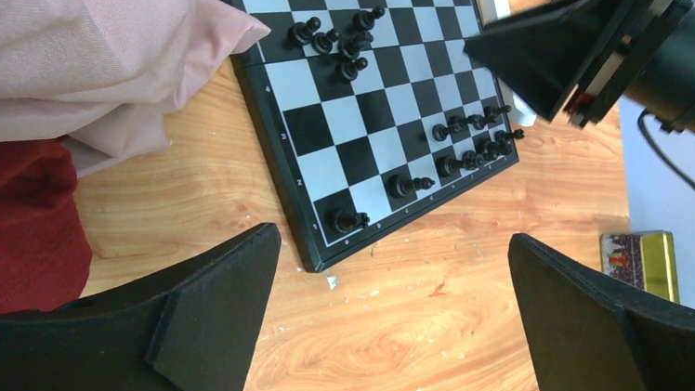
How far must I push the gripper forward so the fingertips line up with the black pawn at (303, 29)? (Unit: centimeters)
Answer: 17.0 cm
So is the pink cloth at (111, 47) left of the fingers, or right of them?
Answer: left
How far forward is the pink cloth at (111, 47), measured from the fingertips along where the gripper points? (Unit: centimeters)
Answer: 1.5 cm
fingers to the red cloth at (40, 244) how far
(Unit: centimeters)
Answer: 15.0 cm
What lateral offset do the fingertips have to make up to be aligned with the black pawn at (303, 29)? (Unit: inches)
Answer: left 2.5 in
